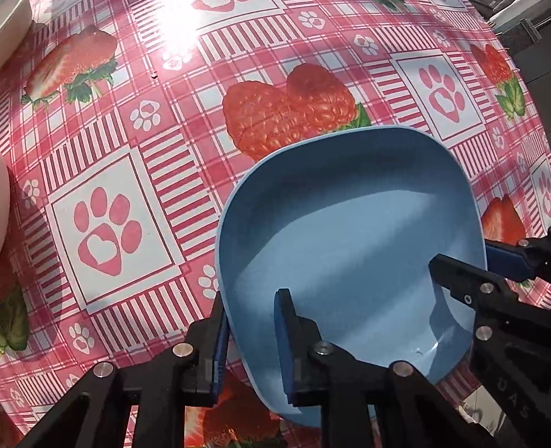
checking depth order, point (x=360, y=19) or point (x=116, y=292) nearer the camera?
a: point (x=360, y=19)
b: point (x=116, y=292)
b

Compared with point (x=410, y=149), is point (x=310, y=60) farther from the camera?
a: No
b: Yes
b

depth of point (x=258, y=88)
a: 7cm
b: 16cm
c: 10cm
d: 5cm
b

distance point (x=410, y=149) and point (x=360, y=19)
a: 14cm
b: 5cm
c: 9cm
a

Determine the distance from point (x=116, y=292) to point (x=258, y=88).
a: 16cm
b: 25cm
a

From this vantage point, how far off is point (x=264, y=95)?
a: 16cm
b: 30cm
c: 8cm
a

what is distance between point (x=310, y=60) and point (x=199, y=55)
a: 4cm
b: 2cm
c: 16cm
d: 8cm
d

